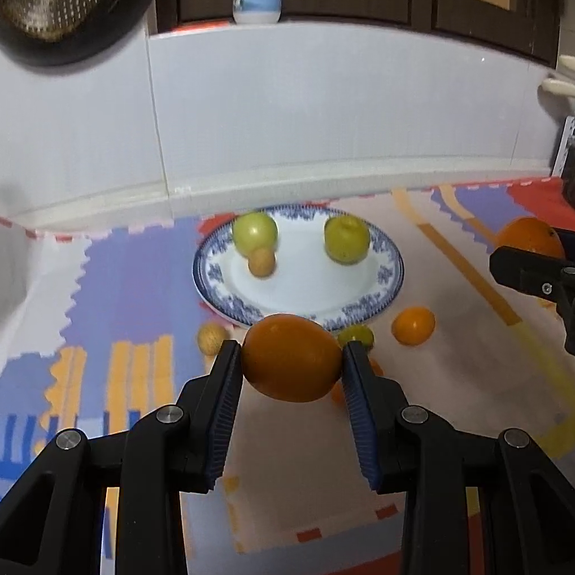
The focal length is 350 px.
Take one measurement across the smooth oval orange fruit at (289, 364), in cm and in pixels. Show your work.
True size ~ 3.0 cm
Edges: (281, 400), (301, 317)
Size in the image = sqrt((301 - 281)**2 + (400 - 317)**2) = 85 px
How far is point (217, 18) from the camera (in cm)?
36.6
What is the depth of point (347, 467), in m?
0.197
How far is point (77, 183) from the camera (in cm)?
38.3
